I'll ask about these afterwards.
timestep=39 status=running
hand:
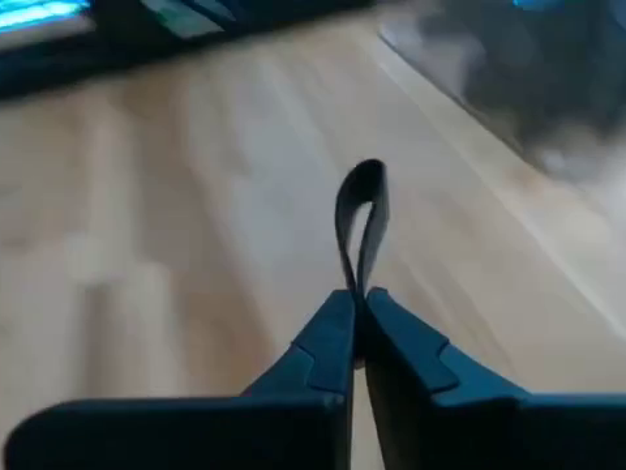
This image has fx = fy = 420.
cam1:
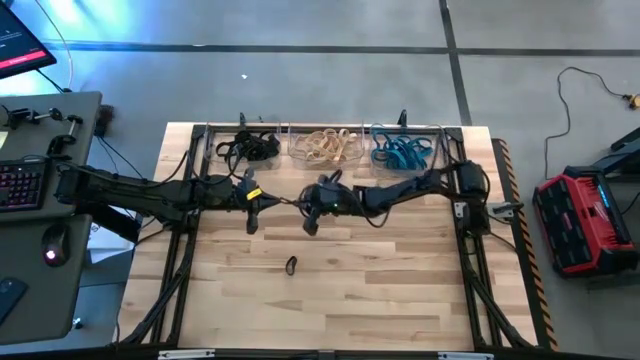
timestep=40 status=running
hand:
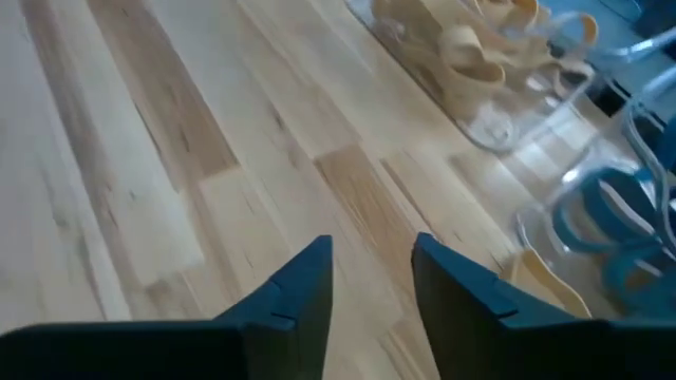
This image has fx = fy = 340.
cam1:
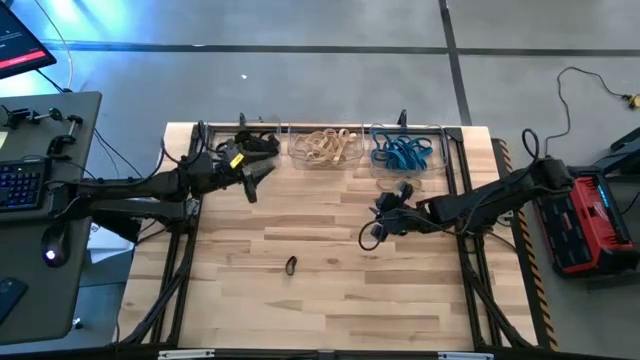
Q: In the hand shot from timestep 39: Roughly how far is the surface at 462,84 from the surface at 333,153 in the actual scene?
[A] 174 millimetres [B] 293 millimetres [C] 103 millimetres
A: C
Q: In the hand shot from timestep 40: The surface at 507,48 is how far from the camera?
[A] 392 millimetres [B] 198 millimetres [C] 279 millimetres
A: C
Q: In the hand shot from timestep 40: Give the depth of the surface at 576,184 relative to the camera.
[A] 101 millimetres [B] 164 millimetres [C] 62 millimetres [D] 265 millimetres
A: D
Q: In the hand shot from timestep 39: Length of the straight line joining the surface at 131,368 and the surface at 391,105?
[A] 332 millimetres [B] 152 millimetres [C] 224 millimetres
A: C
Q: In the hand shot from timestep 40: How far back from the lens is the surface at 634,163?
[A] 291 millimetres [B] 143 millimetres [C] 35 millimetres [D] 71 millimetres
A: A
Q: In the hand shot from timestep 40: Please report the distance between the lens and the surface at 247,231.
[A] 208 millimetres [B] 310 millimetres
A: A
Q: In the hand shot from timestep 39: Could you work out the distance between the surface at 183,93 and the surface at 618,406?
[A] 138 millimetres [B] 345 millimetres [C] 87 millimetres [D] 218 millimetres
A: B
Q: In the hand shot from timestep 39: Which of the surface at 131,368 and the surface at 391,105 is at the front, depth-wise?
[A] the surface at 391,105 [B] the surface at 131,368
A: B
